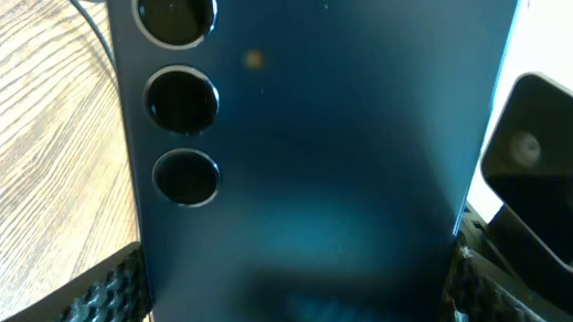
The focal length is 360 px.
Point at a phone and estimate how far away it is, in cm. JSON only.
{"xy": [309, 47], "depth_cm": 6.9}
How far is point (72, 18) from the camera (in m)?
0.303
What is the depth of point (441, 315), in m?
0.092
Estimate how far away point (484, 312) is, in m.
0.076
